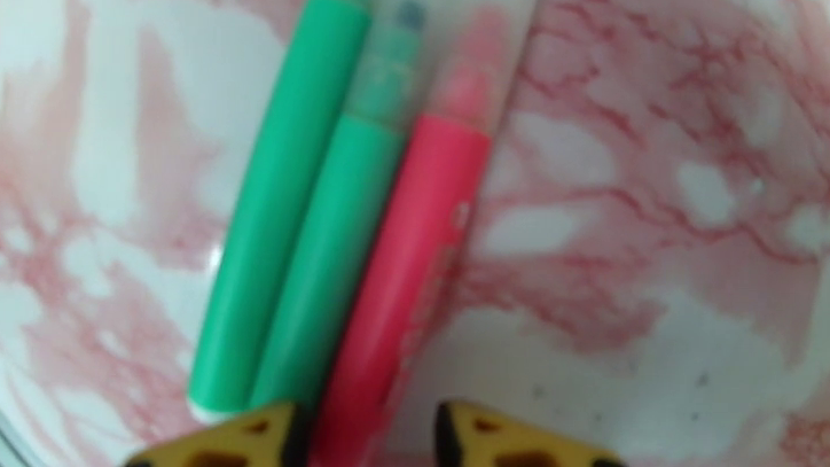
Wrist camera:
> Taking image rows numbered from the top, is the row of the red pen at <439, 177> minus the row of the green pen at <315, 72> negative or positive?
positive
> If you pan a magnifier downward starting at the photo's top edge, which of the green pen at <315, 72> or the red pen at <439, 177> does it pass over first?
the green pen
